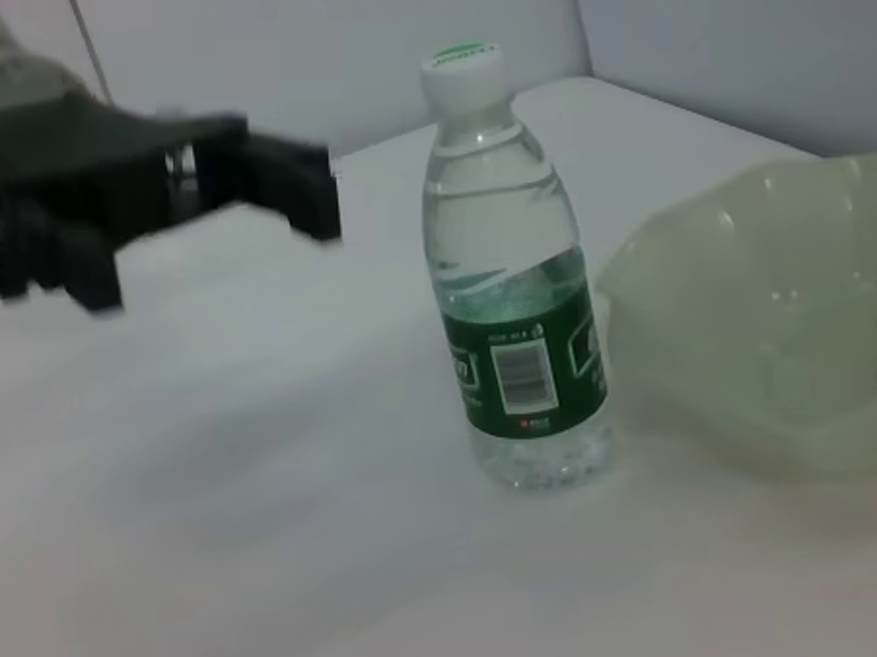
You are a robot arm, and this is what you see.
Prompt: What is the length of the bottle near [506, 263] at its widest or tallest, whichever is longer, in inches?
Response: 7.1 inches.

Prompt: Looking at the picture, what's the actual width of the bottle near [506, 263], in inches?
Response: 2.3 inches.

